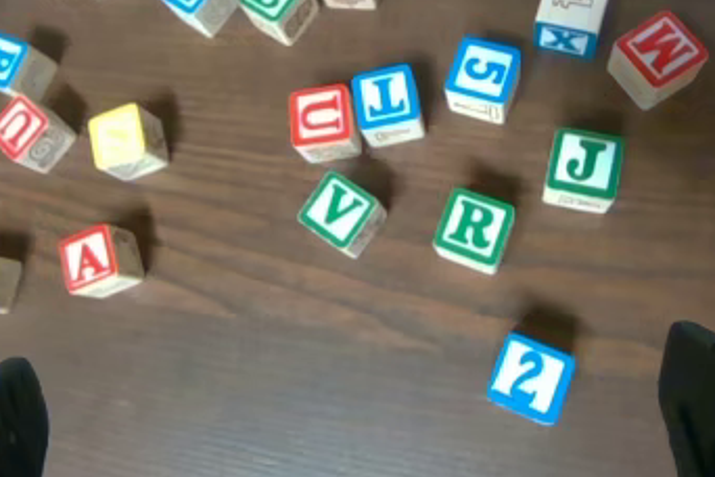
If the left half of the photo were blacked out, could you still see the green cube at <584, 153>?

yes

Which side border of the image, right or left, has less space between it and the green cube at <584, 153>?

right

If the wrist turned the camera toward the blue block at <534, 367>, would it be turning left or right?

right

